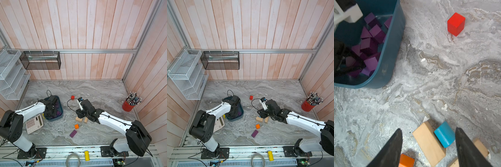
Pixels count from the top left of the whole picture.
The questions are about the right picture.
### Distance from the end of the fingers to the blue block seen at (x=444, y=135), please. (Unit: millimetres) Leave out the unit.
86

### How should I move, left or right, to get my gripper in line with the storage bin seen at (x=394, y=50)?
left

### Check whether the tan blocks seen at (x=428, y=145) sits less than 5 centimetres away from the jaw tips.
Nope

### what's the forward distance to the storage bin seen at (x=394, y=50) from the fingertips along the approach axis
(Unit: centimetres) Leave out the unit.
18.3

